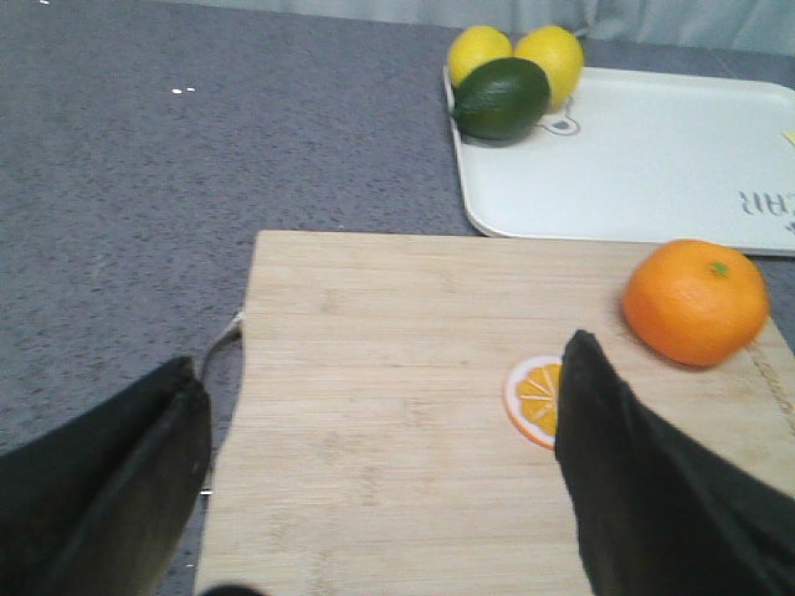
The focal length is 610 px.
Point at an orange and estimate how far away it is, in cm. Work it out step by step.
Position in the image: (695, 302)
Opposite edges: (651, 348), (743, 256)
Size in the image = sqrt((743 - 651)**2 + (348 - 256)**2) = 130 px
Real size ~ 7.2 cm
Depth = focal length * real size / size in the image = 610 * 7.2 / 130 = 33.8 cm
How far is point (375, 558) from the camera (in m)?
0.264
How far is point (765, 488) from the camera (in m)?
0.072
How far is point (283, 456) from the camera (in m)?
0.291
